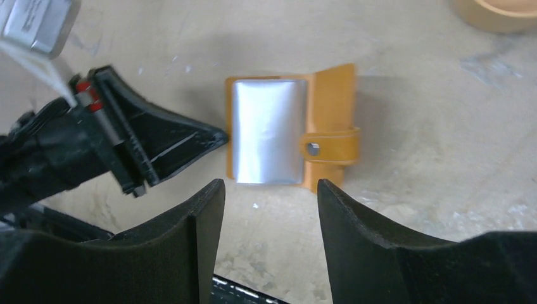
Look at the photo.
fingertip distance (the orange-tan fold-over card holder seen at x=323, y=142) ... 0.062 metres.
